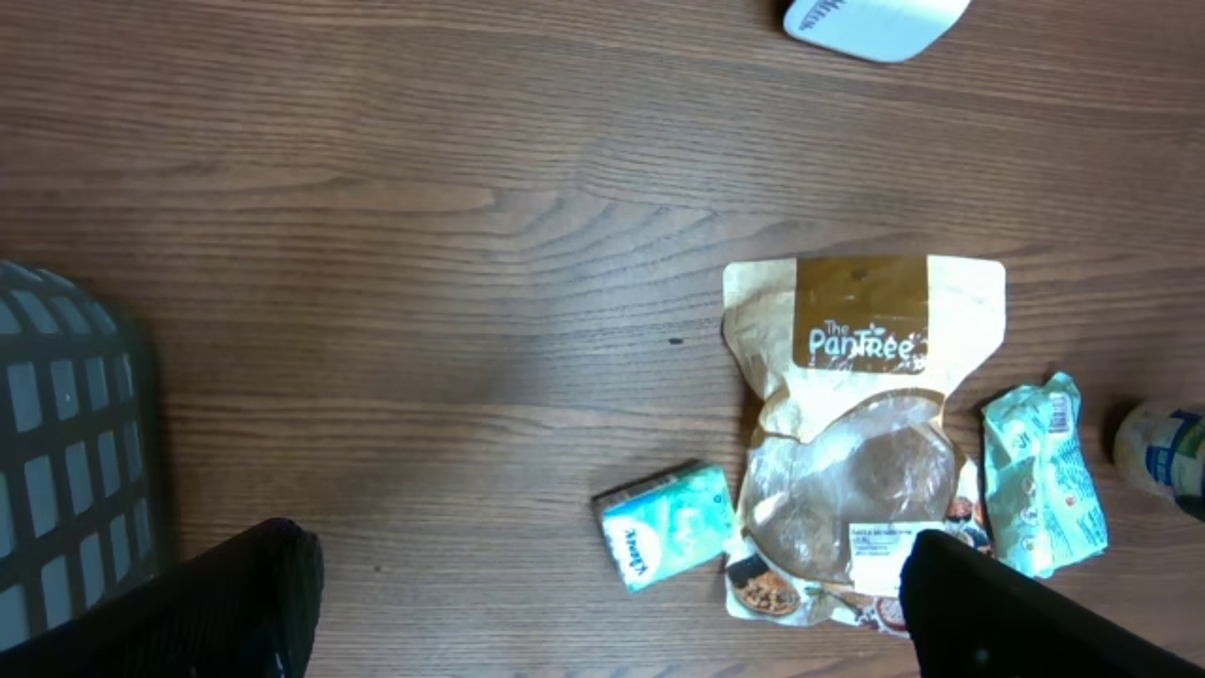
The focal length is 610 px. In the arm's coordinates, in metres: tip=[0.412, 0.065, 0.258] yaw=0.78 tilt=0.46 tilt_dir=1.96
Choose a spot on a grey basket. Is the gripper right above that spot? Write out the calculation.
Grey basket: pixel (85, 547)
Going straight down, the gripper lands at: (520, 383)
Error right in the picture ~ -0.170 m
Error up in the picture ~ -0.053 m
Picture right, in the arm's axes = (cos(yaw), sin(yaw)) = (cos(0.78), sin(0.78)) = (0.711, 0.703)
Picture up, in the arm's axes = (-sin(yaw), cos(yaw)) = (-0.703, 0.711)
Move = error right * picture right + error up * picture up = -0.170 * (0.711, 0.703) + (-0.053) * (-0.703, 0.711) = (-0.084, -0.157) m
Target = tip + move = (0.412, 0.065) + (-0.084, -0.157) = (0.328, -0.092) m
Distance to move = sqrt((-0.084)**2 + (-0.157)**2) = 0.178 m
Lined up (within 0.02 m)? 0.178 >= 0.02, so no
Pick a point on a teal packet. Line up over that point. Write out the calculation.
Teal packet: pixel (1044, 505)
Going straight down, the gripper lands at: (520, 383)
Error right in the picture ~ 0.333 m
Error up in the picture ~ -0.079 m
Picture right, in the arm's axes = (cos(yaw), sin(yaw)) = (cos(0.78), sin(0.78)) = (0.711, 0.703)
Picture up, in the arm's axes = (-sin(yaw), cos(yaw)) = (-0.703, 0.711)
Move = error right * picture right + error up * picture up = 0.333 * (0.711, 0.703) + (-0.079) * (-0.703, 0.711) = (0.292, 0.178) m
Target = tip + move = (0.412, 0.065) + (0.292, 0.178) = (0.704, 0.243) m
Distance to move = sqrt(0.292**2 + 0.178**2) = 0.342 m
Lined up before the move (within 0.02 m)? 0.342 >= 0.02, so no
